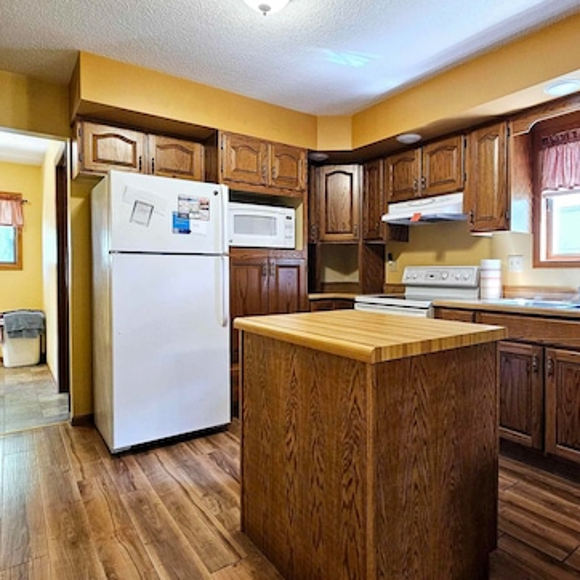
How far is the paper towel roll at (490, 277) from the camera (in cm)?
309.4
